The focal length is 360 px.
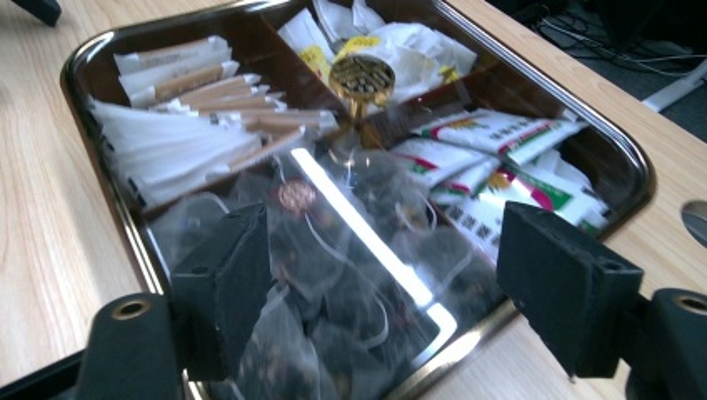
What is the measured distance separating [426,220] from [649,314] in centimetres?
11.1

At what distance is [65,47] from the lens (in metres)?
0.295

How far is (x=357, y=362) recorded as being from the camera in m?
0.133

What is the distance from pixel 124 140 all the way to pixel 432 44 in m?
0.207

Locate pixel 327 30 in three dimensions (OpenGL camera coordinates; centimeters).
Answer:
(-1.8, 12.4, -26.5)

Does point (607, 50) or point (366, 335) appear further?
point (607, 50)

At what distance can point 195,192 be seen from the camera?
0.168m

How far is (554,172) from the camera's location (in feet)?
0.683

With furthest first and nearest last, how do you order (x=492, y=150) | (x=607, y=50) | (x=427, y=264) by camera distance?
(x=607, y=50) > (x=492, y=150) > (x=427, y=264)

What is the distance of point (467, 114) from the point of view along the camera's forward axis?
26.8 centimetres

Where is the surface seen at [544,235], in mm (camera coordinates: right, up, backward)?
(42, -8, -79)

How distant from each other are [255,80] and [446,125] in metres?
0.130

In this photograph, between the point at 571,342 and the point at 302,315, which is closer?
the point at 571,342

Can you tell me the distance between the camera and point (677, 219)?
0.850 ft

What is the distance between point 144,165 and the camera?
176 millimetres

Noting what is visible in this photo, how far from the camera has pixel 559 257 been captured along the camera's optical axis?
0.075 meters

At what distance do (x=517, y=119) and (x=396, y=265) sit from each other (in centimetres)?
13.8
